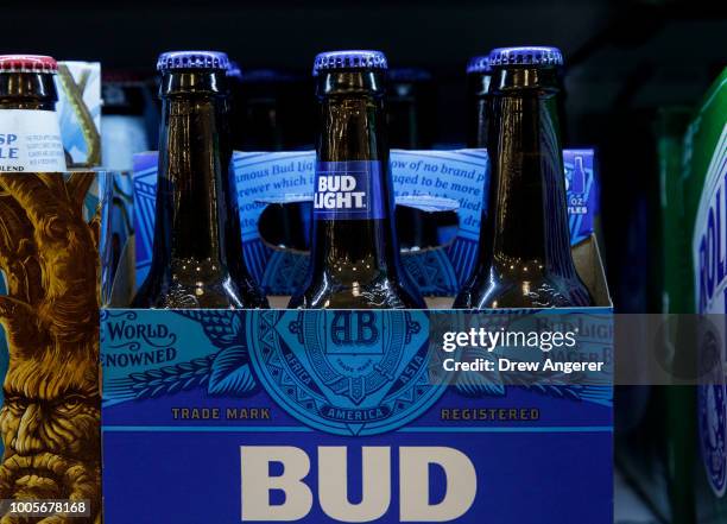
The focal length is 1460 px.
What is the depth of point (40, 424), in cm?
62.1
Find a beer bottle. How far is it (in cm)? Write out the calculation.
Location: (524, 193)
Opposite edges: (524, 307), (526, 48)
Size in the image = sqrt((526 - 524)^2 + (307 - 48)^2) = 259 px
Real size ≈ 11.5 cm
Distance from the camera = focal length * real size / size in the image = 1460 * 11.5 / 259 = 64.8 cm
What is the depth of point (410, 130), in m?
0.826
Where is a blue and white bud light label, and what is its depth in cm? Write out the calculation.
Location: (348, 190)
Opposite edges: (314, 193), (381, 188)
Size in the image = sqrt((381 - 314)^2 + (193 - 188)^2) = 67 px
Real size ≈ 3.0 cm
Distance from the camera = focal length * real size / size in the image = 1460 * 3.0 / 67 = 65.4 cm
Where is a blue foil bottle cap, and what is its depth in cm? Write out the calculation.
Location: (525, 56)
Opposite edges: (490, 57), (562, 55)
Size in the image = sqrt((562 - 490)^2 + (57 - 55)^2) = 72 px
Real size ≈ 3.1 cm
Distance from the camera = focal length * real size / size in the image = 1460 * 3.1 / 72 = 62.9 cm
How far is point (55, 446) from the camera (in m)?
0.619
